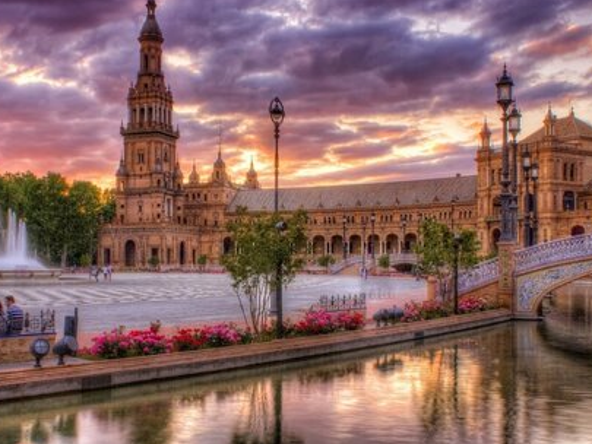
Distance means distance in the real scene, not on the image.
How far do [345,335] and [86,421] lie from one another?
400 inches

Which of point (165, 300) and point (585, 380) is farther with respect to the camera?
point (165, 300)

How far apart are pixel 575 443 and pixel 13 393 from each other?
9531mm

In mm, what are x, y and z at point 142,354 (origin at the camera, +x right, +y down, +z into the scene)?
(-3528, 3044, 15283)

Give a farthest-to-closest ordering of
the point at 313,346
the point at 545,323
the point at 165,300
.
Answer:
the point at 165,300 → the point at 545,323 → the point at 313,346

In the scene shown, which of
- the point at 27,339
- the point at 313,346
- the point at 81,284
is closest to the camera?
the point at 27,339

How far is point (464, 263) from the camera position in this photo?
112 ft

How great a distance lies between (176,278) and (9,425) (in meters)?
63.5

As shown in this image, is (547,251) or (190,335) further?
(547,251)

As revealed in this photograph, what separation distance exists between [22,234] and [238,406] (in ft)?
230

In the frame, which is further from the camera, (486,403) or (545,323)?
(545,323)

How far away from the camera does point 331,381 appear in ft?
49.8

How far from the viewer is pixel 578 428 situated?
448 inches

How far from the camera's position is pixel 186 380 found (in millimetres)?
14690

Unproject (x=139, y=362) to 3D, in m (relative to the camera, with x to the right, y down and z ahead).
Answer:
(-3.40, 3.07, 14.43)

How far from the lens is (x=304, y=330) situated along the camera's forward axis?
19.9m

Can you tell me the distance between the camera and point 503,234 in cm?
2963

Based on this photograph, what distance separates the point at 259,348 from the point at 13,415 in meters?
7.11

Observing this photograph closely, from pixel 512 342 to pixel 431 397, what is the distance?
9.89 metres

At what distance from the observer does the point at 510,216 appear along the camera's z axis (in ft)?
98.7

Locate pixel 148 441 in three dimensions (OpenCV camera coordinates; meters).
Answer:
(-2.24, 3.34, 10.07)

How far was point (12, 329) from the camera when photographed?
14399mm

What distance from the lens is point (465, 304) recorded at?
93.2ft
